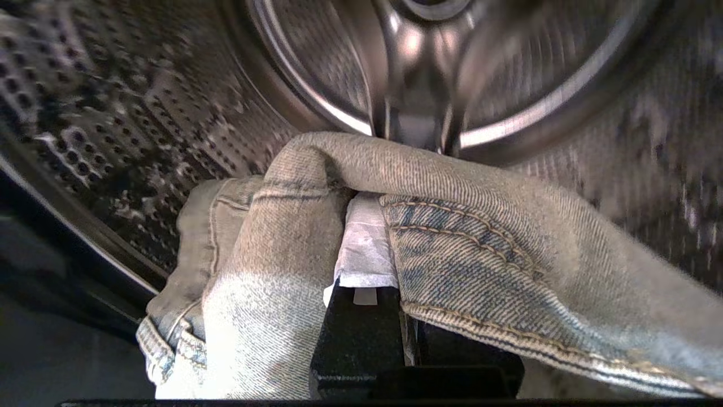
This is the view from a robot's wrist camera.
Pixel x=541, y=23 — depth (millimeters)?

~487 mm.

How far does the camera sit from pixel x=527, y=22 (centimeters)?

~49.5 cm.

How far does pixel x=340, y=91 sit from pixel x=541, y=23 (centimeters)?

~29.7 cm.

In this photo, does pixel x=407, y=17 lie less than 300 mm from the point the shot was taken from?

No.

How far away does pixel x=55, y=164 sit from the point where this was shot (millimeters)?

~212 mm.

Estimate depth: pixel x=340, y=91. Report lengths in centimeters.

~57.5 cm.

